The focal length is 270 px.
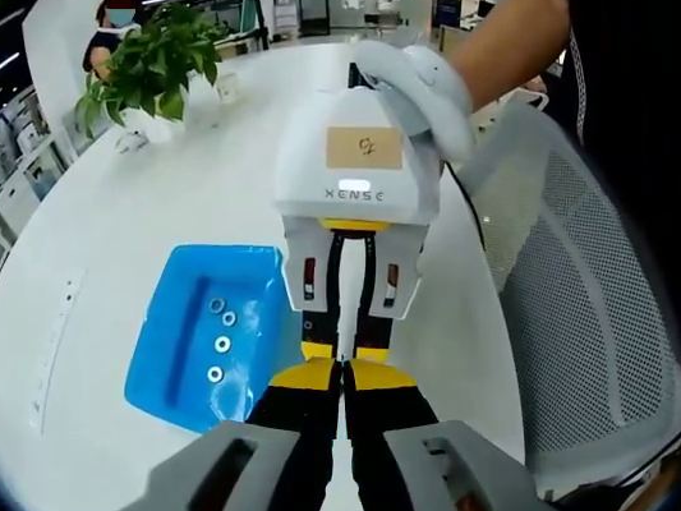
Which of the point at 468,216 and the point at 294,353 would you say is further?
the point at 468,216

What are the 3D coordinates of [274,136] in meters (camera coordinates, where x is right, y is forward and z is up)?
(-0.129, 0.475, 0.230)

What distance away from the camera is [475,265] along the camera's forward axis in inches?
10.94

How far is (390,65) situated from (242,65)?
52.74 inches

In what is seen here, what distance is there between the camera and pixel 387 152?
85mm

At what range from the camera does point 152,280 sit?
0.280 metres

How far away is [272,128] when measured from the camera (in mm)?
498

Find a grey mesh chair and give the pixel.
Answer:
(579,314)

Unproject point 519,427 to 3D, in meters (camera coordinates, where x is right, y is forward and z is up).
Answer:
(0.159, 0.166, -0.159)

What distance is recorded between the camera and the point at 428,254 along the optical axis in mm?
290

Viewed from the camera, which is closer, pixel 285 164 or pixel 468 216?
pixel 285 164

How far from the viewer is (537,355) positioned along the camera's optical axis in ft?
0.712

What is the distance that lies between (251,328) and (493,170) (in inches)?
14.49

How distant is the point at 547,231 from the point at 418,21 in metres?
5.953

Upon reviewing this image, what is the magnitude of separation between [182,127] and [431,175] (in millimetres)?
677

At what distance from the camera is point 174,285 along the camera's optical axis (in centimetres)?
23.4

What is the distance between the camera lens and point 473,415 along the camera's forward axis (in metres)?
0.182

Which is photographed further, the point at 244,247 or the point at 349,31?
the point at 349,31
